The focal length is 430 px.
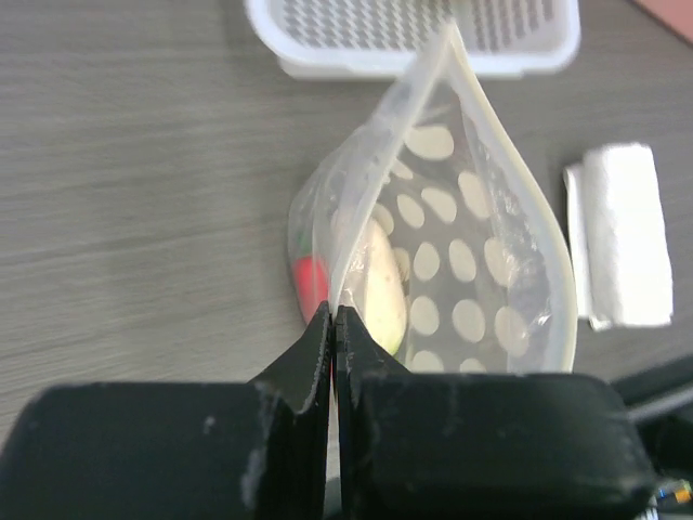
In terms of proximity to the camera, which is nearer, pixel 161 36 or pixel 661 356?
pixel 161 36

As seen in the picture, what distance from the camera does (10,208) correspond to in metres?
0.303

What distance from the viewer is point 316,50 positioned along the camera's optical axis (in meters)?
0.271

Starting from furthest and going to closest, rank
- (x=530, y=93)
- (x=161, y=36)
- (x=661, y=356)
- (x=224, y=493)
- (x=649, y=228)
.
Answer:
(x=661, y=356), (x=530, y=93), (x=649, y=228), (x=161, y=36), (x=224, y=493)

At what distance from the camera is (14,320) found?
0.301 m

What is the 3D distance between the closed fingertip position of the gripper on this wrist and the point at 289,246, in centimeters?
22.0

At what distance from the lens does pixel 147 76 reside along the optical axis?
33.6 centimetres

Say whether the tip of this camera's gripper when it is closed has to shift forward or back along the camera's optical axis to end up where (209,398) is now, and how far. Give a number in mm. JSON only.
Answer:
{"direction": "back", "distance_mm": 116}

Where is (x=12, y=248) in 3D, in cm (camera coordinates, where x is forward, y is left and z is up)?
(30.3, 24.1, 1.0)

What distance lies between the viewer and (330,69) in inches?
10.89

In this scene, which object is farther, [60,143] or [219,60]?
[219,60]

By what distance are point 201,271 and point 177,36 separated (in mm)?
193

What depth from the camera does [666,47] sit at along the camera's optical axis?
1.695 ft

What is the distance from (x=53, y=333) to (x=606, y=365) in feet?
1.735

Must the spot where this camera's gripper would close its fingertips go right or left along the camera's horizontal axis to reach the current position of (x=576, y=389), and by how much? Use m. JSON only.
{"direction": "right", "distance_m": 0.022}

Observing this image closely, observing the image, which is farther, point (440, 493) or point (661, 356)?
point (661, 356)

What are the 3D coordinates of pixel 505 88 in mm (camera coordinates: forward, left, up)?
(441, -164, 181)

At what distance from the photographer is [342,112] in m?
0.385

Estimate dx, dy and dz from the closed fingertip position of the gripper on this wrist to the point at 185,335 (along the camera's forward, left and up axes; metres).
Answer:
(0.186, 0.125, -0.040)

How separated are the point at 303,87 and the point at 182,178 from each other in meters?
0.132

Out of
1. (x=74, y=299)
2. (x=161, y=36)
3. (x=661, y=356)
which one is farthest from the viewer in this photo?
(x=661, y=356)

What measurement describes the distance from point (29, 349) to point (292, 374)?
31.0cm

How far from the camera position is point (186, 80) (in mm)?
345

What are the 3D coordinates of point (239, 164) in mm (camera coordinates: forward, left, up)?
(355, 90, 82)

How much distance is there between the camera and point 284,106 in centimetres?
36.9

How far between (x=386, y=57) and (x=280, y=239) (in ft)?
0.538

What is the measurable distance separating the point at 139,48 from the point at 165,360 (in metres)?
0.248
